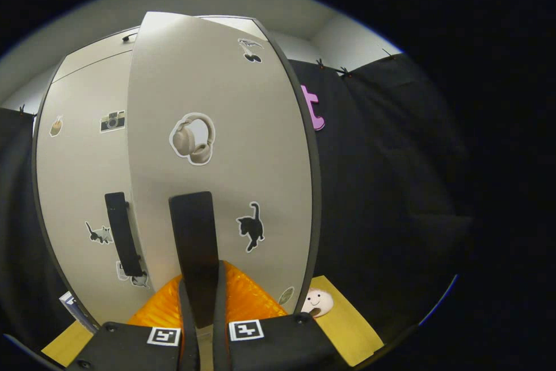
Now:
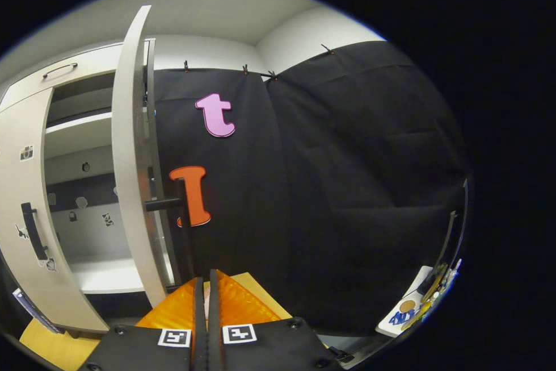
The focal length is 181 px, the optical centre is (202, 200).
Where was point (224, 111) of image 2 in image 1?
[313, 103]
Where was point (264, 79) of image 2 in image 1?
[338, 75]
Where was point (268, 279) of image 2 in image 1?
[338, 283]
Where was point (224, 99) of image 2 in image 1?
[311, 91]
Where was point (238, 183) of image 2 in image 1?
[330, 181]
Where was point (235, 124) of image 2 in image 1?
[324, 118]
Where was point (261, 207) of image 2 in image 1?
[348, 207]
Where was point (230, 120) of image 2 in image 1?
[319, 114]
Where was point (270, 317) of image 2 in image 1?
on the gripper
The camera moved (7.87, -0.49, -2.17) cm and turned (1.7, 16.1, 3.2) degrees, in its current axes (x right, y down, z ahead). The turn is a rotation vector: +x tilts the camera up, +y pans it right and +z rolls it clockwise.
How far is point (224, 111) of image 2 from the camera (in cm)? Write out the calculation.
Same point in image 1: (313, 103)
Lens distortion: too large to triangulate
Depth ≈ 32.9 cm
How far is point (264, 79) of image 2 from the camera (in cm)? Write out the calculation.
Same point in image 1: (338, 75)
Lens distortion: too large to triangulate
Depth ≈ 35.5 cm
